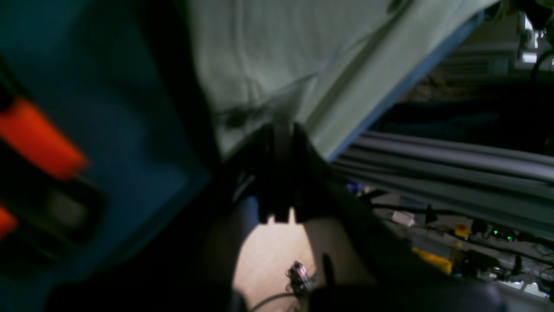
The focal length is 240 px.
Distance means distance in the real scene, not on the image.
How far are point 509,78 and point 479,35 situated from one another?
0.172 meters

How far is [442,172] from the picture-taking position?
0.268m

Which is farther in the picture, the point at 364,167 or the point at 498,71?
the point at 498,71

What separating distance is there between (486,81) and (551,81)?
0.517ft

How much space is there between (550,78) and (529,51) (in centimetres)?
10.2

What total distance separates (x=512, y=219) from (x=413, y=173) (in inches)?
4.08

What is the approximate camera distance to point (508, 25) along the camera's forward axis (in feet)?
2.395

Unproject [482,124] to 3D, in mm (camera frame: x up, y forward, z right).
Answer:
(106, 728, 628)

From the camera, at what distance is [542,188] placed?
21.5 centimetres

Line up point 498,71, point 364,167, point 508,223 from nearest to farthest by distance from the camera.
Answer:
1. point 508,223
2. point 364,167
3. point 498,71

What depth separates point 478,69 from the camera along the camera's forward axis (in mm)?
786

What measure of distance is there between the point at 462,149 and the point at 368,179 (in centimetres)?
11.9

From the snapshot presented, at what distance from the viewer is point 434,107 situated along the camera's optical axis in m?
0.831

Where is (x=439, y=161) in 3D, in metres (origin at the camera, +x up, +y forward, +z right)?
(-0.004, 0.274, 0.184)

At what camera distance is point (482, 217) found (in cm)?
26.5

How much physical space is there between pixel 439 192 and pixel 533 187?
0.081 meters

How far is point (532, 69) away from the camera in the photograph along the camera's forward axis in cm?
71.1

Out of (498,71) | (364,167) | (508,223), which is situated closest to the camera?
(508,223)

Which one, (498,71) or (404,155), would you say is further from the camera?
(498,71)

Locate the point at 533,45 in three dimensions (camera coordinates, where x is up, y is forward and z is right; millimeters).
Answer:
(342, 694, 762)

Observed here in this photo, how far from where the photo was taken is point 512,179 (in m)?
0.232

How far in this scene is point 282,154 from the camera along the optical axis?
0.100 meters
